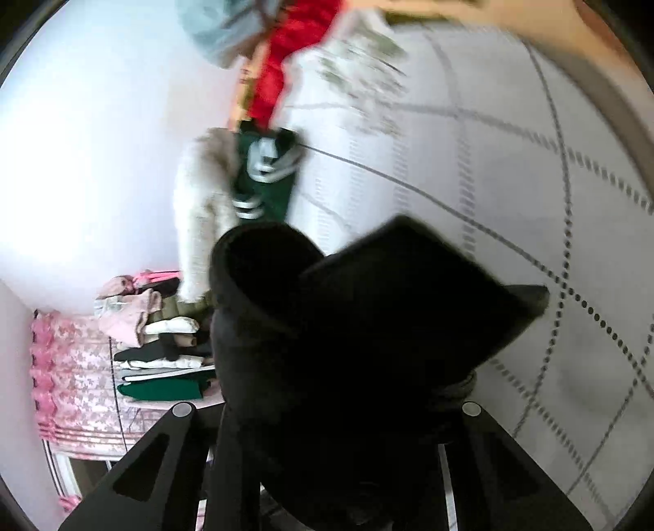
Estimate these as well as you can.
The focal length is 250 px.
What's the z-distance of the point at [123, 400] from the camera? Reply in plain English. I'd estimate 45.0 in.
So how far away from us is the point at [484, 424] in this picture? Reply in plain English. Close to 2.5 in.
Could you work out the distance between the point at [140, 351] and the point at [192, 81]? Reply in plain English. Around 57.8 in.
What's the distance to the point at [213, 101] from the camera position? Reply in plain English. About 30.2 in from the camera.
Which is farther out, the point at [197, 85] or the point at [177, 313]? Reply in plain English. My answer is the point at [177, 313].
